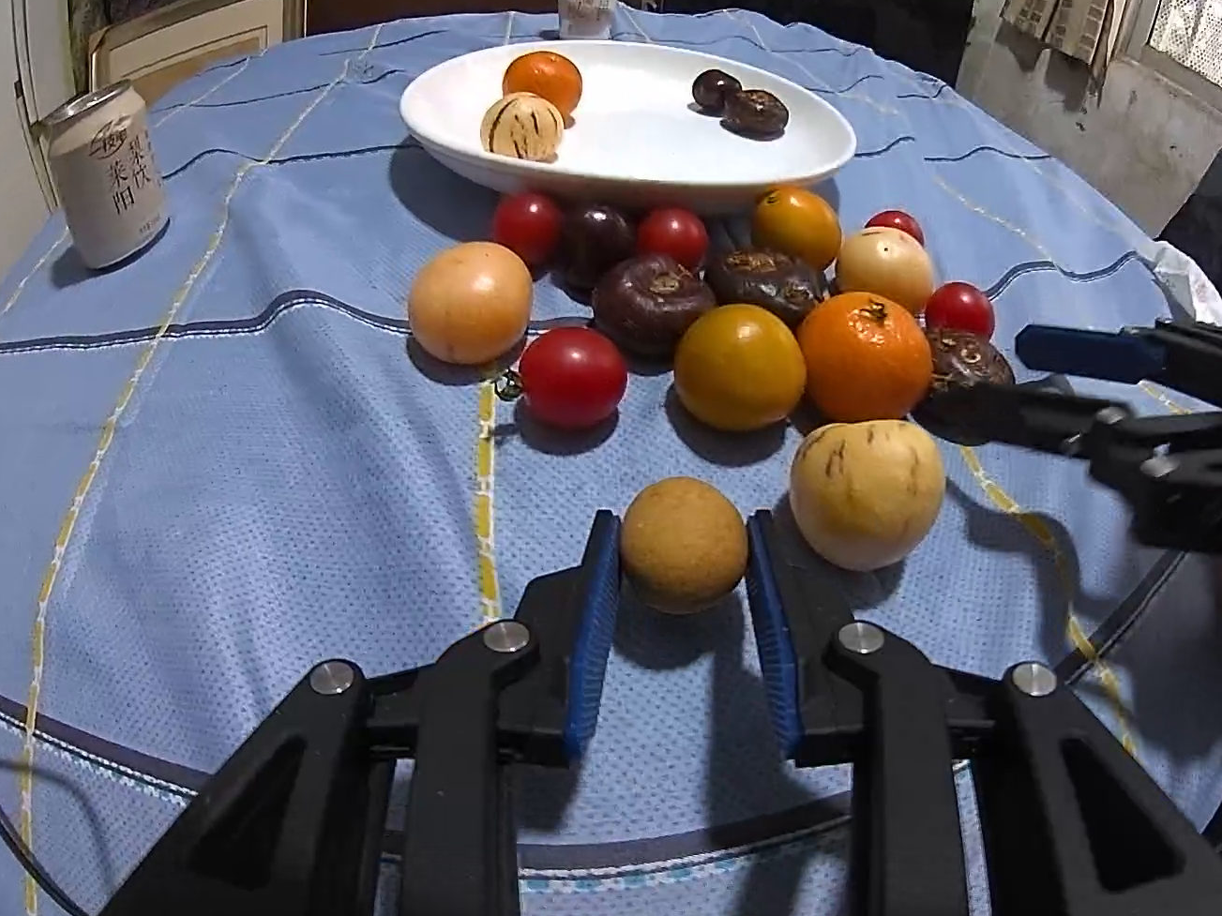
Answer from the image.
the round tan-brown fruit at (681, 533) measured width (centimetres) = 2.4
closest between the round tan-brown fruit at (681, 533) and the white plate = round tan-brown fruit
estimated 3D distance, the white plate at (640, 143) to the round tan-brown fruit at (681, 533) (centimetres) = 25.8
